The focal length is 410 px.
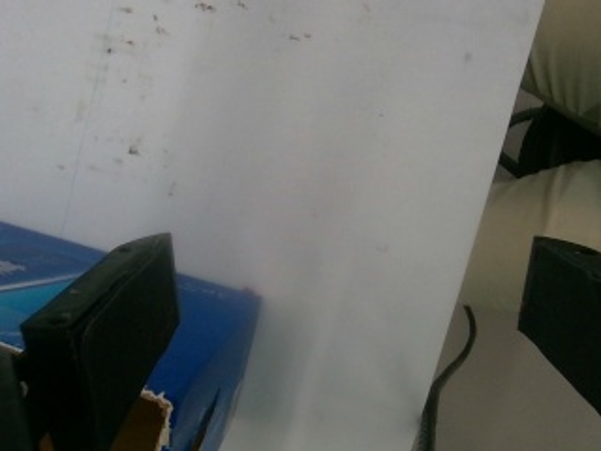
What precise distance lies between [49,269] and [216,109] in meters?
0.16

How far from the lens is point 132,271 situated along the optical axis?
78mm

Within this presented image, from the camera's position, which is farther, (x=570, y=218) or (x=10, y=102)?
(x=570, y=218)

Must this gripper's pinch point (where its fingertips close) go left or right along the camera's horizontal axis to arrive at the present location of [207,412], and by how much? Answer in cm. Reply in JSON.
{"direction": "left", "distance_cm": 5.9}

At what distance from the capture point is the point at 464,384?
3.133 feet

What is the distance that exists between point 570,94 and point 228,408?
475 mm

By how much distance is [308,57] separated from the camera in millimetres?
300

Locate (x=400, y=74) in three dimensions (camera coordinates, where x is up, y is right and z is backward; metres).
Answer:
(0.110, 0.073, -0.295)

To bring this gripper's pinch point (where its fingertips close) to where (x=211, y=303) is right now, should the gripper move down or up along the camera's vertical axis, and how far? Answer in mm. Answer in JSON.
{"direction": "down", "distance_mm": 44}

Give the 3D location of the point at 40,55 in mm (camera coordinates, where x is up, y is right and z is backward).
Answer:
(131, -201, -317)

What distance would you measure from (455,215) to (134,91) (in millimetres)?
259

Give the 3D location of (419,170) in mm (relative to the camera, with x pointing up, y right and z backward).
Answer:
(40, 87, -297)

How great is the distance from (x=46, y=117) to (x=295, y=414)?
30.2 centimetres

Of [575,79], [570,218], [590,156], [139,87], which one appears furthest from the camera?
[590,156]

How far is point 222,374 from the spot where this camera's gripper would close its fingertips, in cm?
14.4

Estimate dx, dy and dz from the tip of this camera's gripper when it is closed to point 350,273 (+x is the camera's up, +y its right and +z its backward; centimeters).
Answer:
(-2.8, 2.6, -19.3)

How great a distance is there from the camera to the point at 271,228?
12.17 inches

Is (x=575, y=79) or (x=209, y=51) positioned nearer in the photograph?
(x=209, y=51)

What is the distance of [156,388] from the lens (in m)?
0.16

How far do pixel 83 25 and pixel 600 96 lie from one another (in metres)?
0.50

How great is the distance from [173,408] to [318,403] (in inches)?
7.35

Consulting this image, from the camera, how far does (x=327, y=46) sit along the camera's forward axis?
0.30m

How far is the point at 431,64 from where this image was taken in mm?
292

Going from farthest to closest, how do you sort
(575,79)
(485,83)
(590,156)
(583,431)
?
1. (583,431)
2. (590,156)
3. (575,79)
4. (485,83)

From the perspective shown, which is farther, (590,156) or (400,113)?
(590,156)

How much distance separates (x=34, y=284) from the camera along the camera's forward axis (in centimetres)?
21.0

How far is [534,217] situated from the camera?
41.9 cm
